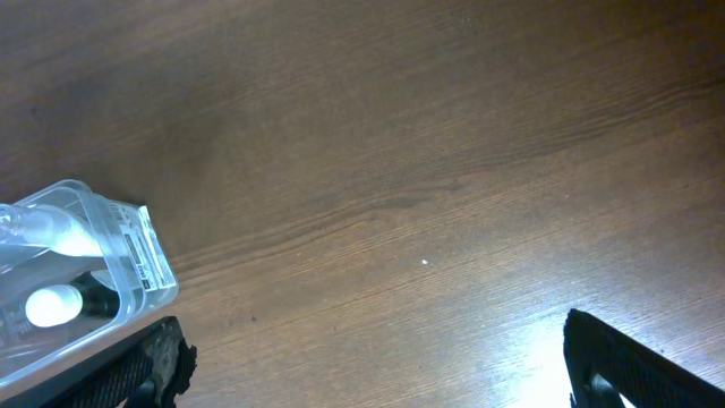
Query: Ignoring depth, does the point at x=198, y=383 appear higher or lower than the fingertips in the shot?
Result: lower
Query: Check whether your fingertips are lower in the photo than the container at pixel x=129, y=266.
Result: yes
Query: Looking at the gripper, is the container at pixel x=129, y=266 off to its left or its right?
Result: left
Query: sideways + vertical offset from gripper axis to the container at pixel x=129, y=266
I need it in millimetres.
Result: left 206 millimetres and down 116 millimetres
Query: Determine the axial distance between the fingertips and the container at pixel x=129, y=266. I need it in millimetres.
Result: 198 millimetres
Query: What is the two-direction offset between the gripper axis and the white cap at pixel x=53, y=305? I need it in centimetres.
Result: left 23.7 centimetres and down 11.8 centimetres
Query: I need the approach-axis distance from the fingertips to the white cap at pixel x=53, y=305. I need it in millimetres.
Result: 149 millimetres
